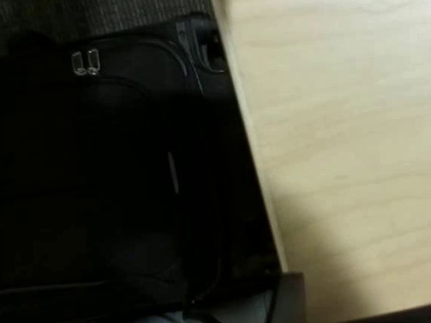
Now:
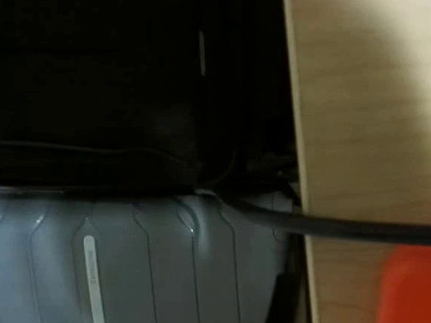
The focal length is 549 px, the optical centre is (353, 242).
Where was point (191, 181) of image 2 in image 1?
[180, 298]
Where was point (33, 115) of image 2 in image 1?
[13, 261]
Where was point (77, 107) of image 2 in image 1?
[56, 245]
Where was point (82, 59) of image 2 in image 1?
[56, 199]
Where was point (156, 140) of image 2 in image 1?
[139, 264]
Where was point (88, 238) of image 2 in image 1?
out of view
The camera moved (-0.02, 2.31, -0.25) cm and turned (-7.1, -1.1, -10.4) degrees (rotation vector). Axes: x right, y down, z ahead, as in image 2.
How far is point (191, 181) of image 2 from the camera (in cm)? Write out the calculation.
Same point in image 1: (180, 298)
Lens distortion: small
With the camera's turn undone = (180, 298) rotated by (7.1, 1.1, 10.4) degrees = (191, 199)
Shift in y = 199 - 181 = 18 px
Pixels from centre = 199 - 242 = -43 px
Depth = (focal length × move down - pixels from centre × move ahead) / shift = (549 × 2.31 - (-43) × (-0.25)) / 18 = (1268.19 - 10.75) / 18 = 1257.44 / 18 = 69.9 cm
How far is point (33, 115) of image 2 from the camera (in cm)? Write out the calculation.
Same point in image 1: (13, 261)
Lens distortion: small
With the camera's turn undone = (13, 261) rotated by (7.1, 1.1, 10.4) degrees = (32, 133)
Shift in y = 133 - 115 = 18 px
Pixels from centre = 133 - 242 = -109 px
Depth = (focal length × move down - pixels from centre × move ahead) / shift = (549 × 2.31 - (-109) × (-0.25)) / 18 = (1268.19 - 27.25) / 18 = 1240.94 / 18 = 68.9 cm
